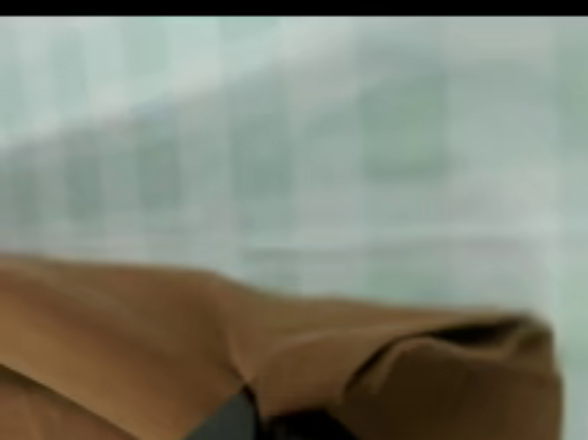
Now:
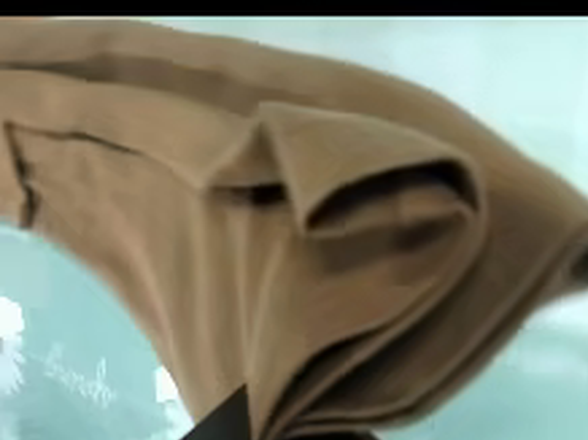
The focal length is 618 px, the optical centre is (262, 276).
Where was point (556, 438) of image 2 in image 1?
out of view
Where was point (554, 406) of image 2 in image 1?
out of view
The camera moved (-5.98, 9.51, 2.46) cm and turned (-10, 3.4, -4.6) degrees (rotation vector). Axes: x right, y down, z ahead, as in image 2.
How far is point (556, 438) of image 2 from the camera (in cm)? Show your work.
Same point in image 1: out of view, so can't triangulate
Depth ≈ 28.5 cm
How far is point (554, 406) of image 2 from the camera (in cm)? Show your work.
Same point in image 1: out of view, so can't triangulate
Depth ≈ 28.0 cm
